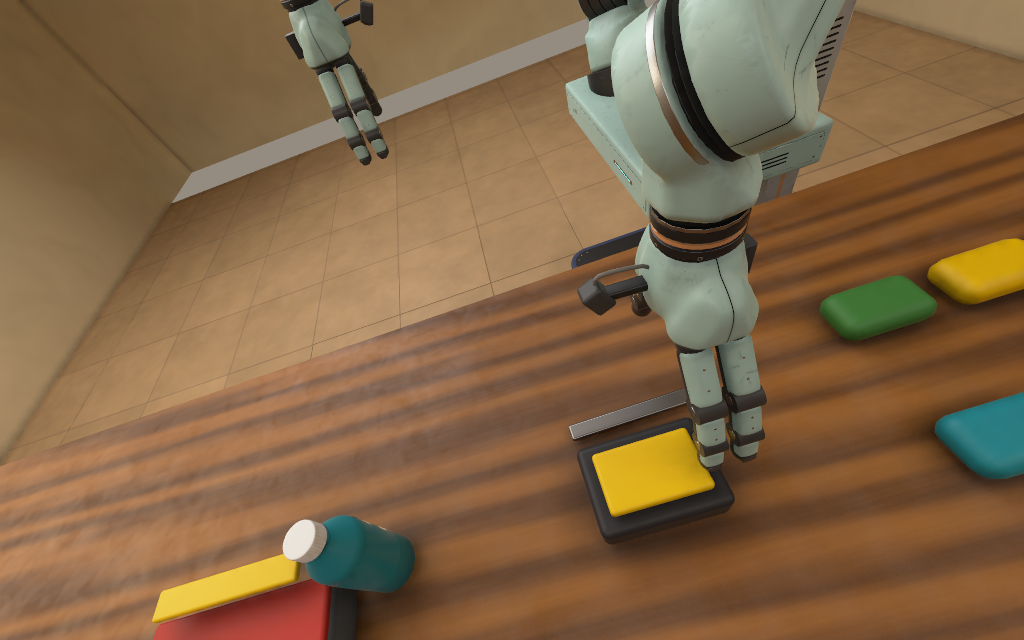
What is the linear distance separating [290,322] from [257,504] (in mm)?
1697

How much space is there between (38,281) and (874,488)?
147.93 inches

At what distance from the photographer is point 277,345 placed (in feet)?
6.35

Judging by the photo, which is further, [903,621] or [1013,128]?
[1013,128]

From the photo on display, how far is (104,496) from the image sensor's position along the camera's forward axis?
2.018 feet

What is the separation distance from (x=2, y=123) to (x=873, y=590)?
430.2cm

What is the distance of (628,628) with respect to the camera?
1.174 ft

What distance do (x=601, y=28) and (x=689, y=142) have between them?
0.88 metres

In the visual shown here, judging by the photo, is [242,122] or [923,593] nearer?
[923,593]

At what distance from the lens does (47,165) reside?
8.529 feet

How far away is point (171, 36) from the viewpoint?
3074 millimetres

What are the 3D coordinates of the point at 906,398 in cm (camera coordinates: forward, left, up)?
(41.0, -41.3, -8.2)

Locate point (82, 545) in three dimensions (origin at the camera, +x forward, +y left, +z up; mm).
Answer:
(570, 625, -328)

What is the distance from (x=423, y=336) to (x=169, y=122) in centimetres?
444.0

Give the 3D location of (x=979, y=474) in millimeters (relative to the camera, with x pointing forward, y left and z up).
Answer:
(351, -418, -138)

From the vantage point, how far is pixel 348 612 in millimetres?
407

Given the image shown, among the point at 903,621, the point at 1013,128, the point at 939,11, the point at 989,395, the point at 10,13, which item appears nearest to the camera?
the point at 903,621

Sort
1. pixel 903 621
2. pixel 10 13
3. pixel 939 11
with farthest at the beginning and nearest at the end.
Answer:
pixel 10 13 > pixel 939 11 > pixel 903 621

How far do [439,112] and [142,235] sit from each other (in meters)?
2.54

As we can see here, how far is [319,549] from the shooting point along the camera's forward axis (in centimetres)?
32.5

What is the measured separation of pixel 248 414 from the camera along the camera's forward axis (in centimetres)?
64.0

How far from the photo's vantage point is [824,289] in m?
0.51

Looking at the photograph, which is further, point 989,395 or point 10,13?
point 10,13
